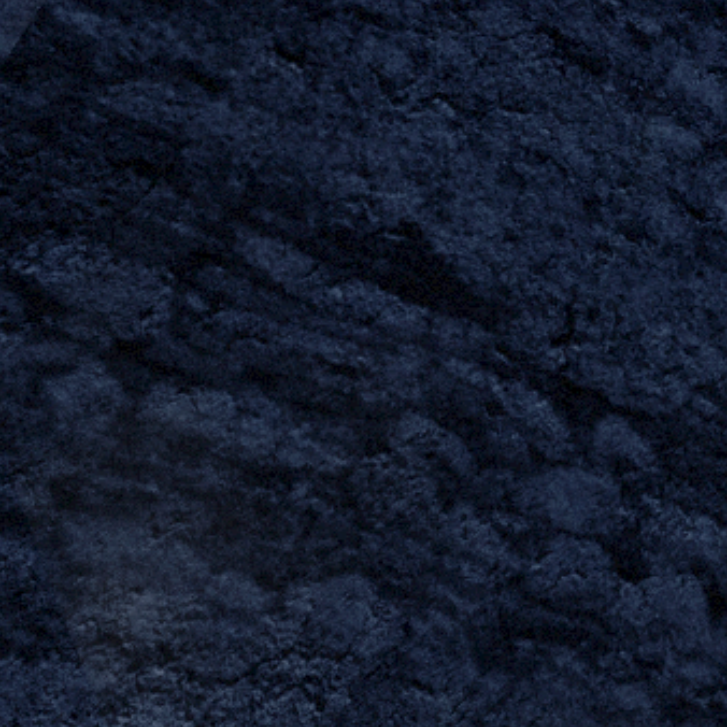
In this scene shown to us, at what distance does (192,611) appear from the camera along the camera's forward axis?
1641 millimetres

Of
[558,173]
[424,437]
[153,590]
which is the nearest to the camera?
[153,590]

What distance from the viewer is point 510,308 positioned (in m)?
1.82

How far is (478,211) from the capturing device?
1821mm

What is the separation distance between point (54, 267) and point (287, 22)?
82cm

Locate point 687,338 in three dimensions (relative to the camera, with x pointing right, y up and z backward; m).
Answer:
(0.96, 0.07, -1.90)

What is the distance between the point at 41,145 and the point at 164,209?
284 mm

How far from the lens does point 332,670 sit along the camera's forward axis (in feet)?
5.51

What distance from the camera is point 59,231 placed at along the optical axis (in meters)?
1.65

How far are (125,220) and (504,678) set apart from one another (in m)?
1.43

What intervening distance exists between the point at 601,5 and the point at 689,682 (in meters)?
1.98

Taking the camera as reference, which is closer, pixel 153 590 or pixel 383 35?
pixel 153 590

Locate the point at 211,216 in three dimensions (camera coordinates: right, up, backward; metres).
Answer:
(-0.34, 0.36, -1.71)

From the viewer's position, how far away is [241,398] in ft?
5.54

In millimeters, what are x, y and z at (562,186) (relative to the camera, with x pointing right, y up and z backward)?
(573, 509, -1870)

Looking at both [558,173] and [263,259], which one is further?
[558,173]

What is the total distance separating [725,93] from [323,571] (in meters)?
1.85

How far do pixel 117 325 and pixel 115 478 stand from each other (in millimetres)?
335

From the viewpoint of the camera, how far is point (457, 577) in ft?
5.72

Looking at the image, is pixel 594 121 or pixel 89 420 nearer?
pixel 89 420

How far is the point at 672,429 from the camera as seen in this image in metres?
1.87

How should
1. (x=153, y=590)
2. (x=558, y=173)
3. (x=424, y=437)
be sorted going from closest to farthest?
1. (x=153, y=590)
2. (x=424, y=437)
3. (x=558, y=173)

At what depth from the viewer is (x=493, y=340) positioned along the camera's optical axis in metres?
1.80
